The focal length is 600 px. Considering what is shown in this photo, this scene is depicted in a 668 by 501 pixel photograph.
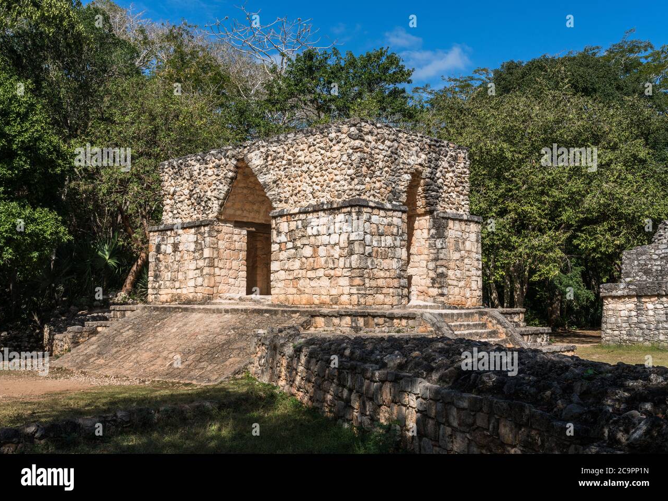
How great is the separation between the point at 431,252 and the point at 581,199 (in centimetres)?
685

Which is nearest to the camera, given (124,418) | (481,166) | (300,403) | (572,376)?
(572,376)

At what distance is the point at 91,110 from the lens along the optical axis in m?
19.4

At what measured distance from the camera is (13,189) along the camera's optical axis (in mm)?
12777

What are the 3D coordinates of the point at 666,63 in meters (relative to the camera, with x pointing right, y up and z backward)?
(17.11, 9.64, -30.64)

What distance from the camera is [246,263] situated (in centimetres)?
1733

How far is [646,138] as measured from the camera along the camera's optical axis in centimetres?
2482

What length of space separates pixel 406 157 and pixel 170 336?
6050 mm

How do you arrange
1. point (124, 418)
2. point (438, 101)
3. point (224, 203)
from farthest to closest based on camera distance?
point (438, 101)
point (224, 203)
point (124, 418)

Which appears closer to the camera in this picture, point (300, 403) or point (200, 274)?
point (300, 403)

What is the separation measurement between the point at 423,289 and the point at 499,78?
1913cm

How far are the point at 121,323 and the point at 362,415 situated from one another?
9.43 m

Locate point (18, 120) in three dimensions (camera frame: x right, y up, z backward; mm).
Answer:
(-6731, 2766, -12715)

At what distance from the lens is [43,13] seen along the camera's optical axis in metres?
15.4

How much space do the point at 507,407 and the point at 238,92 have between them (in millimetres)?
28569

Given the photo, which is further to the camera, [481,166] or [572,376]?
[481,166]

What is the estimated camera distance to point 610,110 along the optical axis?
2148cm

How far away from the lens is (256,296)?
1443 centimetres

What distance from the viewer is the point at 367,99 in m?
23.9

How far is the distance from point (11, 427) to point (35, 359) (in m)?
8.35

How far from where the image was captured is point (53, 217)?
12.8 m

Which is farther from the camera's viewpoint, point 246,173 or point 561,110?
point 561,110

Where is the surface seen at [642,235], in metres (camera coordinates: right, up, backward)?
(9.35, 0.46, -18.05)
